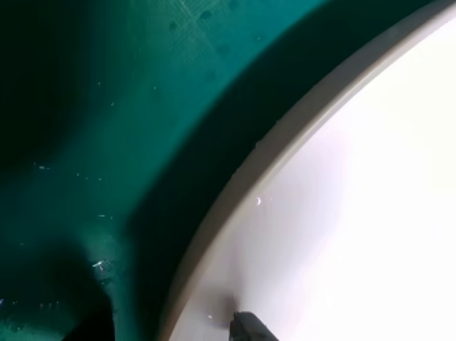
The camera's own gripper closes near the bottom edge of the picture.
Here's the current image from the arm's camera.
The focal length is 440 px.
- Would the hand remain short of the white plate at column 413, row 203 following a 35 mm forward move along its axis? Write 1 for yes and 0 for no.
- 0
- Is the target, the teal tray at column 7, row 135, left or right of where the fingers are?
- left
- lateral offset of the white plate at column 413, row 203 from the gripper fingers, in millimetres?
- 55 mm right
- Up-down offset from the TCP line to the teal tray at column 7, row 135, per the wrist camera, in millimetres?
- 46 mm up
